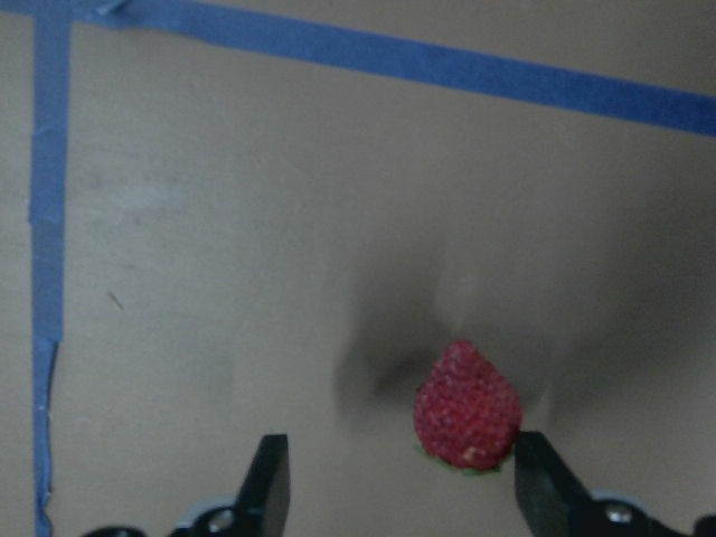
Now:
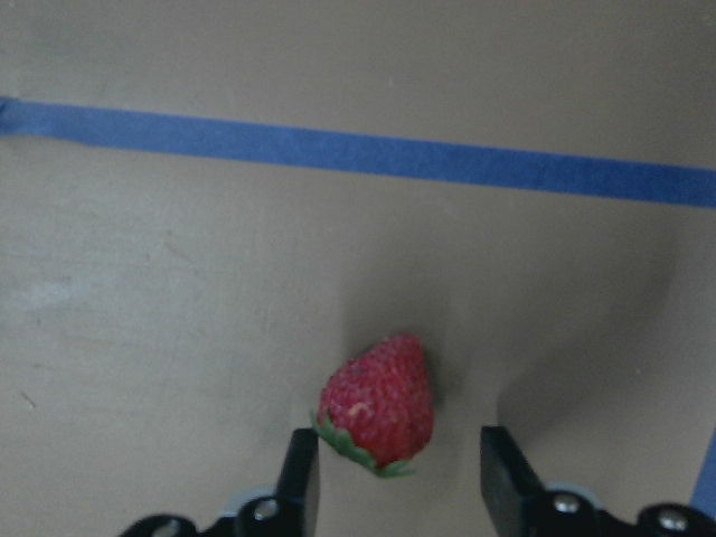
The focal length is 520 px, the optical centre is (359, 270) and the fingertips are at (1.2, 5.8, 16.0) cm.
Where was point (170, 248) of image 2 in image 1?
[281, 156]
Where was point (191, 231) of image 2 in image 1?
[305, 139]
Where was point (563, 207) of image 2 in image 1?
[675, 145]
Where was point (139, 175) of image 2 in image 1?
[262, 78]
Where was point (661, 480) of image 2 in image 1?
out of view
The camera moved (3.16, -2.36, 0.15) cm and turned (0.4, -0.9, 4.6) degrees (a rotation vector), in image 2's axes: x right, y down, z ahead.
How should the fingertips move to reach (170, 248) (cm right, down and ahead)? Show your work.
In image 1: (281, 156)
Lens distortion: small
With the camera's turn undone = (281, 156) rotated by (-0.4, 0.9, -4.6) degrees = (281, 166)
Parallax in x = 281 - 170 = 111 px
Pixels from centre = 281 - 359 = -78 px
Depth = (focal length · move right - pixels from centre · move ahead) / parallax = (520 · 3.16 - (-78) · 0.15) / 111 = (1643.2 - (-11.7)) / 111 = 1654.9 / 111 = 14.9 cm
Right of the camera = (x - centre x) · depth / focal length = (170 - 359) · 14.9 / 520 = -5.4 cm
Down from the camera = (y - centre y) · depth / focal length = (248 - 270) · 14.9 / 520 = -0.6 cm
From the fingertips = (right, down, depth) - fingertips = (-5.4, -0.6, 14.9) - (1.2, 5.8, 16.0) = (-6.6, -6.4, -1.1) cm
Between the fingers? no
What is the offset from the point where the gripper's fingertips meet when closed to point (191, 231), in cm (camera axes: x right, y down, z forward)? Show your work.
In image 1: (305, 139)
Lens distortion: small
With the camera's turn undone = (305, 139) rotated by (-0.4, 0.9, -4.6) degrees = (303, 147)
Parallax in x = 303 - 191 = 112 px
Pixels from centre = 303 - 359 = -56 px
Depth = (focal length · move right - pixels from centre · move ahead) / parallax = (520 · 3.16 - (-56) · 0.15) / 112 = (1643.2 - (-8.4)) / 112 = 1651.6 / 112 = 14.7 cm
Right of the camera = (x - centre x) · depth / focal length = (191 - 359) · 14.7 / 520 = -4.7 cm
Down from the camera = (y - centre y) · depth / focal length = (231 - 270) · 14.7 / 520 = -1.1 cm
From the fingertips = (right, down, depth) - fingertips = (-4.7, -1.1, 14.7) - (1.2, 5.8, 16.0) = (-5.9, -6.9, -1.3) cm
Between the fingers? no
